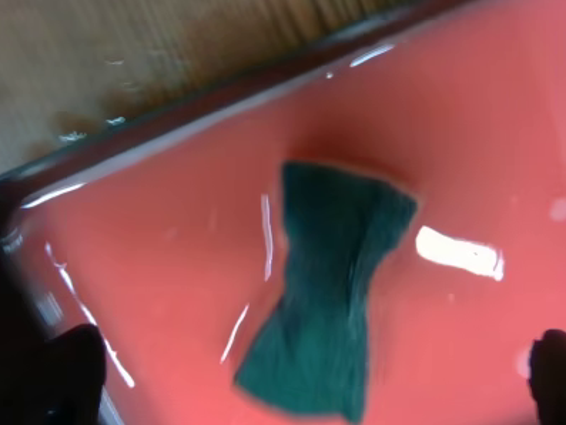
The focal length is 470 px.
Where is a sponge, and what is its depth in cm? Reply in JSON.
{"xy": [348, 213], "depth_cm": 15.2}
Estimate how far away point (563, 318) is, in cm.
18.6
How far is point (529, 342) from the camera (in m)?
0.19
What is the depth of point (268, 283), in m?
0.18
